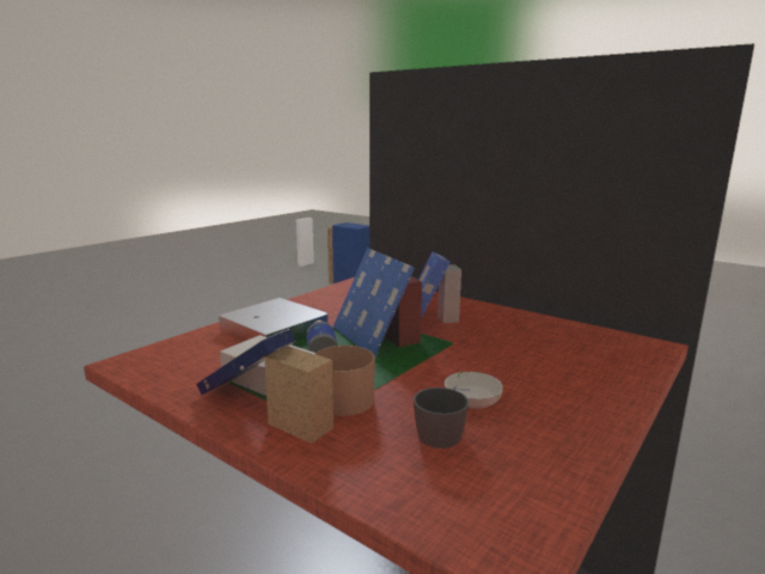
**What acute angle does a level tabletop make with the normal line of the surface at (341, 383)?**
0°

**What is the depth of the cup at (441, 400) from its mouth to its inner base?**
50 mm

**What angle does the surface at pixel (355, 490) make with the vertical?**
90°

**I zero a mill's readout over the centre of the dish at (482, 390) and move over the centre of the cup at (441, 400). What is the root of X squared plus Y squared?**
121 mm

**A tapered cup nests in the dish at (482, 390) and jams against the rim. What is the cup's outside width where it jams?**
83 mm

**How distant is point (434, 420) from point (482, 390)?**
185 mm

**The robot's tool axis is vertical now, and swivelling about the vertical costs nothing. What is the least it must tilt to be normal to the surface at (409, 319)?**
90°

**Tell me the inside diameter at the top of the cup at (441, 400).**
67 mm

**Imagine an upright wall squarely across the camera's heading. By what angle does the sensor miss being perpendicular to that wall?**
73°

